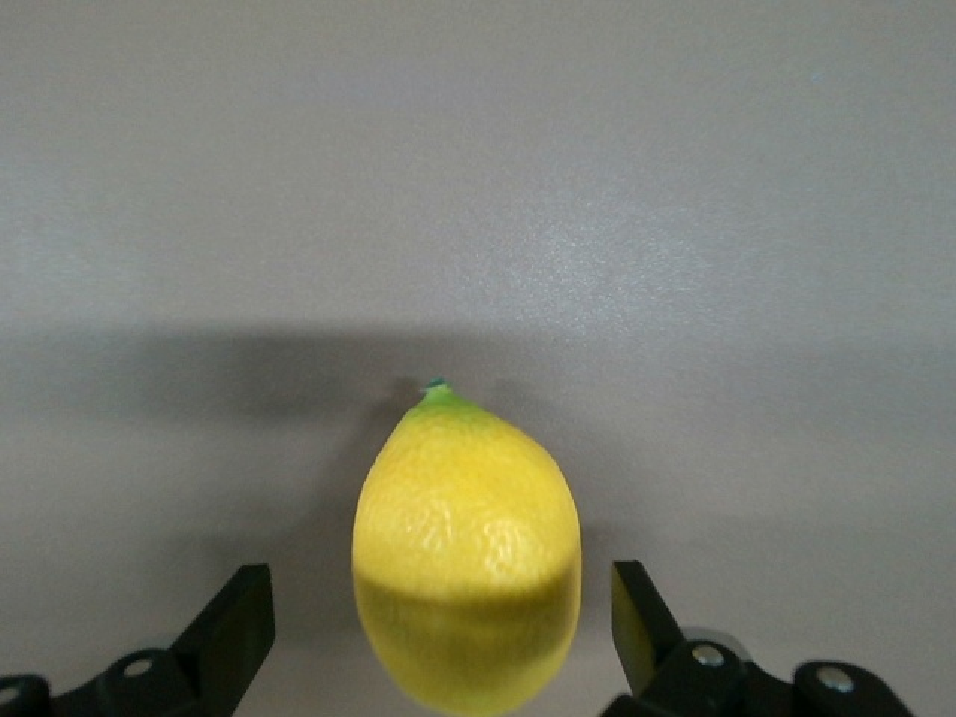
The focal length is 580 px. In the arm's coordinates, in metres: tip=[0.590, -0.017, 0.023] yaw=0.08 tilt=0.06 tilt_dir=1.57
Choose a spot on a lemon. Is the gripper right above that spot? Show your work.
Lemon: at (465, 545)
Going straight down, the gripper lands at: (443, 571)
Error right in the image ~ 0.007 m
Error up in the image ~ 0.018 m
Image right, in the arm's axes = (cos(yaw), sin(yaw)) = (cos(0.08), sin(0.08)) = (0.997, 0.080)
Image up, in the arm's axes = (-sin(yaw), cos(yaw)) = (-0.080, 0.997)
Move = error right * image right + error up * image up = 0.007 * (0.997, 0.080) + 0.018 * (-0.080, 0.997) = (0.006, 0.019) m
Target = tip + move = (0.590, -0.017) + (0.006, 0.019) = (0.596, 0.002) m
Length of the move = sqrt(0.006**2 + 0.019**2) = 0.01992 m
Lined up (within 0.02 m)? 0.01992 < 0.02, so yes
